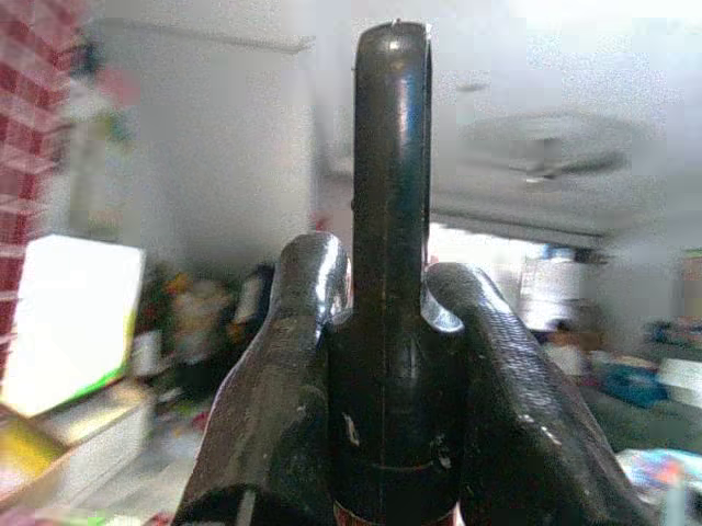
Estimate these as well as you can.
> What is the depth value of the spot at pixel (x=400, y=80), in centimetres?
6.3 centimetres.
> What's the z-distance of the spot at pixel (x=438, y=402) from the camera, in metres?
0.065 metres.
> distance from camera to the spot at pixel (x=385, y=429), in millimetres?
66 millimetres.
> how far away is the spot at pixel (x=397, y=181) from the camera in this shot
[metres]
0.063 metres.
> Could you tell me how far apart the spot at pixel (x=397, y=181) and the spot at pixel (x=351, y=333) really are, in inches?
0.9 inches.
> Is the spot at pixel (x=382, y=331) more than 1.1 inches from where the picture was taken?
Yes.
